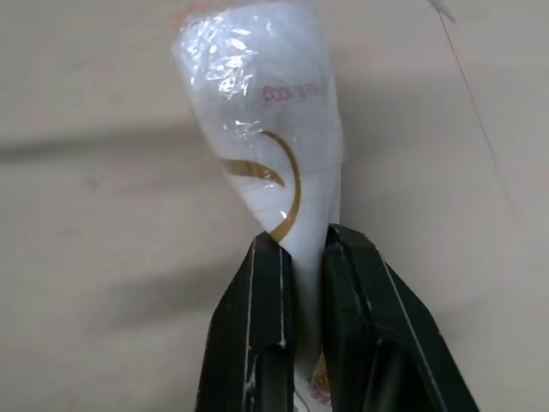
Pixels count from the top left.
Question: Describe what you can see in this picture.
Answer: Your two black gripper fingers are holding a shiny white packet with gold curved markings and reddish print, above a pale, plain surface.

Question: depth of the point near [266, 147]
Answer: 7.6 centimetres

Question: Looking at this photo, what's the depth of the surface at [103, 288]?
Answer: 9.8 centimetres

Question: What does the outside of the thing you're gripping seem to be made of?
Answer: It seems to be made of thin, shiny plastic film.

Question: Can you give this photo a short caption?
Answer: Gripper pinching a white plastic packet

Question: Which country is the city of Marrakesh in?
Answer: Marrakesh is in Morocco.

